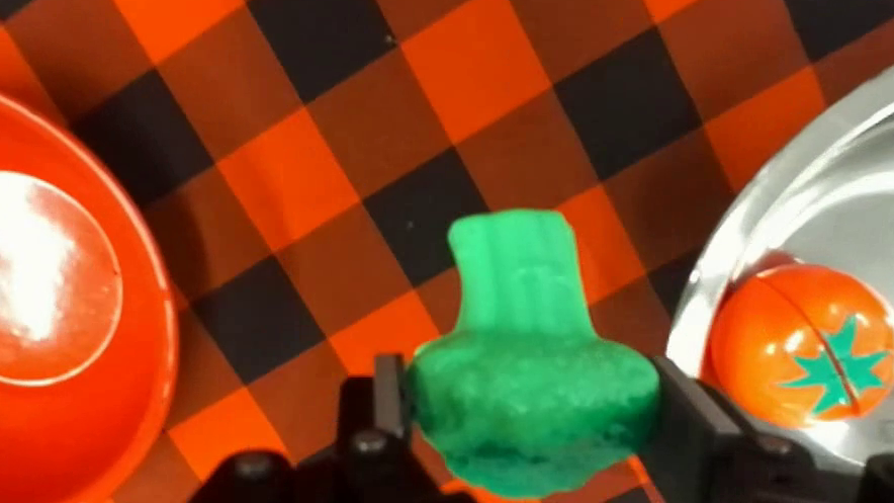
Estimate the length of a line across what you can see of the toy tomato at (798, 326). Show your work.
Real span: about 5.5 cm
Edges: (786, 265), (817, 422)
Span in pixels = sqrt((817 - 786)^2 + (422 - 265)^2) = 160 px
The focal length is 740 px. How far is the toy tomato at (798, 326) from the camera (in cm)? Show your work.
Distance from the camera = focal length * real span / span in pixels = 740 * 5.5 / 160 = 25.4 cm
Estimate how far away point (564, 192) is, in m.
0.282
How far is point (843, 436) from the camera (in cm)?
29.8
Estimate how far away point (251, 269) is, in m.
0.301
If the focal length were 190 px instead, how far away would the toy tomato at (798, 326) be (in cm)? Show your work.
Distance from the camera = focal length * real span / span in pixels = 190 * 5.5 / 160 = 6.5 cm
